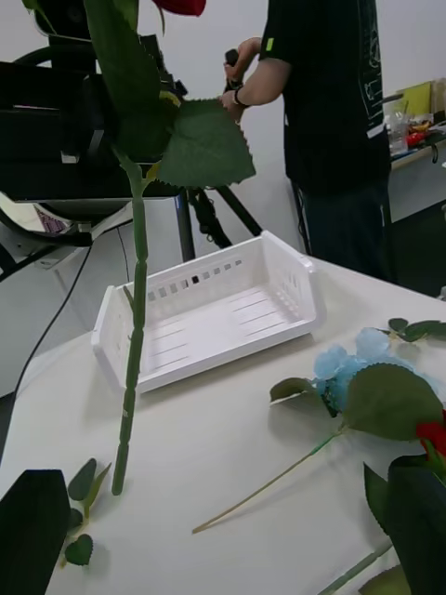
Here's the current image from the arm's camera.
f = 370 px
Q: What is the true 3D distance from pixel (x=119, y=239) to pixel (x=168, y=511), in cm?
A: My estimate is 180.4 cm.
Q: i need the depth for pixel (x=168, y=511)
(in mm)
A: It's about 397 mm away.
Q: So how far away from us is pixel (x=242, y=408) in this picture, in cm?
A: It's 50.7 cm away.
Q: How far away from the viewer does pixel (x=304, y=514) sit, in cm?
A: Pixel (x=304, y=514) sits about 35.0 cm away.
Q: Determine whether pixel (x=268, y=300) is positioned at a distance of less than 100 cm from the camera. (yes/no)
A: yes
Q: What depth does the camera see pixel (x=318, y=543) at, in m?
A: 0.324 m.
